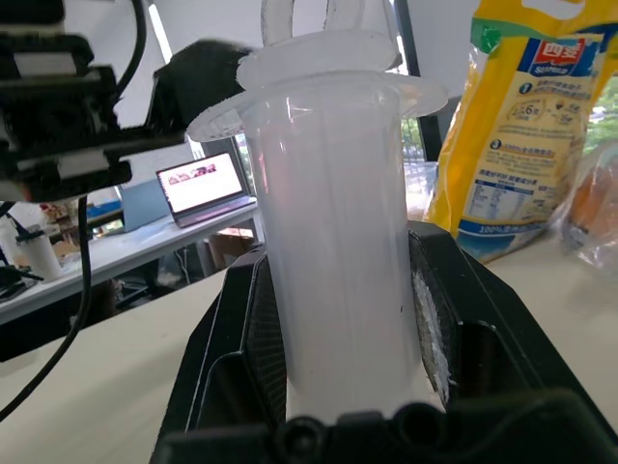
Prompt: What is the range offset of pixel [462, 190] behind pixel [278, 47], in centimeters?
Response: 23.6 cm.

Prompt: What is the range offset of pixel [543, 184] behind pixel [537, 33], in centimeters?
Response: 4.5 cm.

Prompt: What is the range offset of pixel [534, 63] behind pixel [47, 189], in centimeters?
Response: 10.8 cm.

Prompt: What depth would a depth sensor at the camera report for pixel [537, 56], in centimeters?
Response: 26.1 cm.

